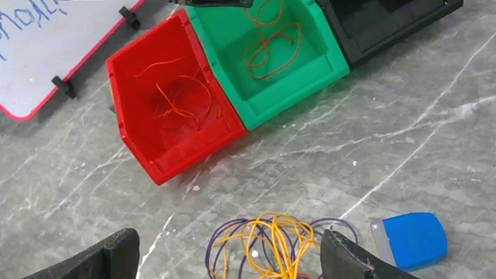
[request] Am I to the right of the black bin @ [390, 17], meaning I should slide left?
[reply] No.
[request] Am I to the right of the red bin @ [180, 122], meaning I should slide left?
[reply] Yes.
[request] Am I to the right of the small blue block, meaning I should slide left?
[reply] No.
[request] What's the approach distance from the fingertips to the red bin @ [180, 122]?
[reply] 307 mm.
[request] In the direction the gripper is pointing, how far off is the small blue block?
[reply] 93 mm.
